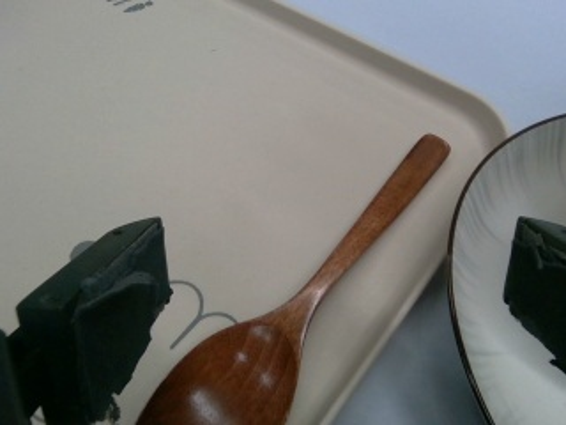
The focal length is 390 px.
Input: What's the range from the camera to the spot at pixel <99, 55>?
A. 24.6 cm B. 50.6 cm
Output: A.
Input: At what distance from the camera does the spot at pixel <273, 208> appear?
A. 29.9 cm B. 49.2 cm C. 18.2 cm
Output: C.
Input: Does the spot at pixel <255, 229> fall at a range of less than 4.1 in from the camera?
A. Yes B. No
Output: B.
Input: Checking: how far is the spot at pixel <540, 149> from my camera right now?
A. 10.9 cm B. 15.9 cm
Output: B.
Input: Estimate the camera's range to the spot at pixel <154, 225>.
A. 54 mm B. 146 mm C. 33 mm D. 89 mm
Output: D.
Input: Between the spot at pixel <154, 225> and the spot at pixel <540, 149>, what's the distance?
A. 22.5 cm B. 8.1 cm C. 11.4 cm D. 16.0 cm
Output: D.
